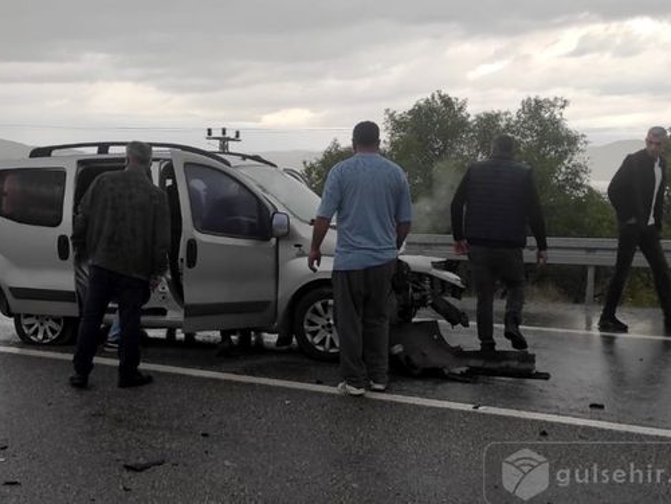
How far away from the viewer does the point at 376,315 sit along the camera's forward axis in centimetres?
588

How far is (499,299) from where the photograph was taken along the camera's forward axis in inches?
420

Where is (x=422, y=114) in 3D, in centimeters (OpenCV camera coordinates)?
(543, -860, 5206)

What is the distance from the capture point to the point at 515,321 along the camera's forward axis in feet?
23.1

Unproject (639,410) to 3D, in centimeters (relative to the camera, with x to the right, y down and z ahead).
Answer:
(198, 103, 540)

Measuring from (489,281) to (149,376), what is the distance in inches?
112

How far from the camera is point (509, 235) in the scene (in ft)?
22.1

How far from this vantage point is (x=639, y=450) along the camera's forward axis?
15.1 feet

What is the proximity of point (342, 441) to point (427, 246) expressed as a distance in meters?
6.92

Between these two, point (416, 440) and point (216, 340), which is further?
point (216, 340)

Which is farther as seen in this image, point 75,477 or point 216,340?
point 216,340

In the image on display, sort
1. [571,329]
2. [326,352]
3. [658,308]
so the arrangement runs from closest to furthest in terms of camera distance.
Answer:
[326,352]
[571,329]
[658,308]

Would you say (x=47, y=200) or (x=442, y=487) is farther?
(x=47, y=200)

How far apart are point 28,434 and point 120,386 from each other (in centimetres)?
112

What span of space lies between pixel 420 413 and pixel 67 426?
2.21 m

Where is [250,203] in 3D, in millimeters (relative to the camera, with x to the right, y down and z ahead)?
(-706, -400, 6864)

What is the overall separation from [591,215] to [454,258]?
137ft

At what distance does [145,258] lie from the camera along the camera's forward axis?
5931mm

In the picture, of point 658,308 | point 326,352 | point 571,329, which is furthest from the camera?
point 658,308

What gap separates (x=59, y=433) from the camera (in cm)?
496

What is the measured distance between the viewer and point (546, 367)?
262 inches

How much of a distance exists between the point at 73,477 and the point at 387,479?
1.61m

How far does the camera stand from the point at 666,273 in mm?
8509
